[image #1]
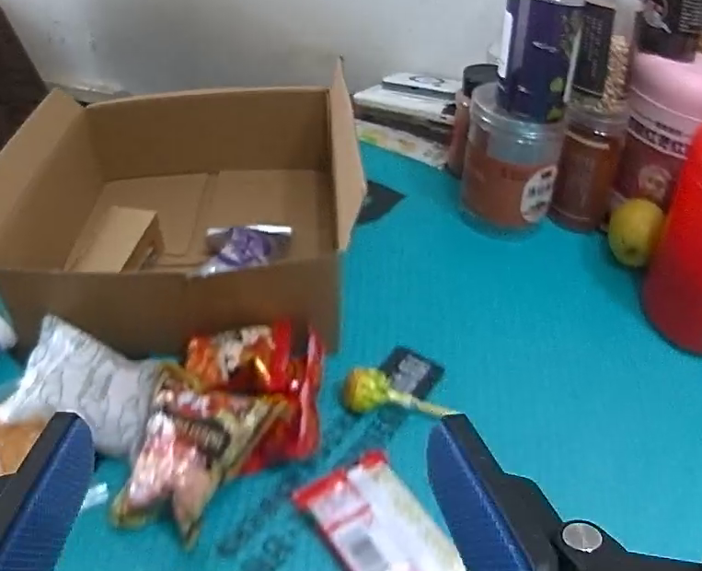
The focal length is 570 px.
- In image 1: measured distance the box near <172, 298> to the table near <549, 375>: 24.8 cm
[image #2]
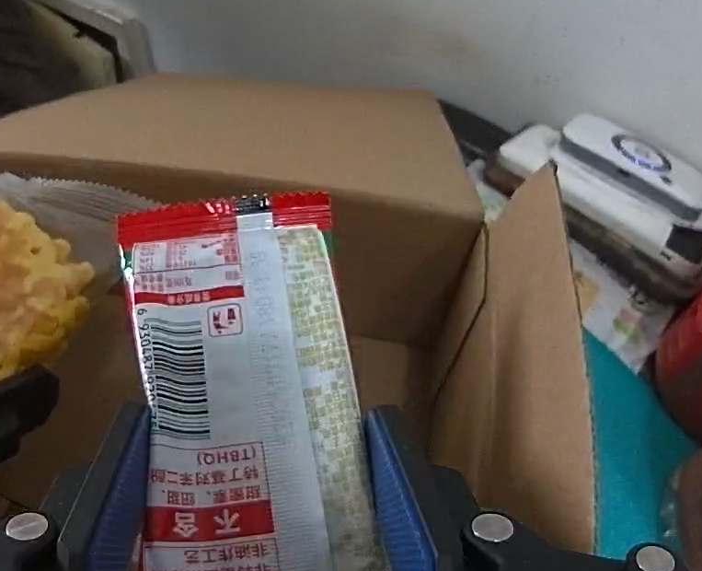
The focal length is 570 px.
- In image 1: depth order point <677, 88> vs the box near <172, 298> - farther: point <677, 88>
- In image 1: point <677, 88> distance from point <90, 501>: 50.4 cm
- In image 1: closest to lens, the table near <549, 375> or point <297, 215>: the table near <549, 375>
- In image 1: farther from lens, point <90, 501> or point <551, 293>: point <551, 293>
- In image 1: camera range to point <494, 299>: 41.6 cm
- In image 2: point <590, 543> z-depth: 9.1 cm
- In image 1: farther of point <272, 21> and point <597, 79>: point <272, 21>
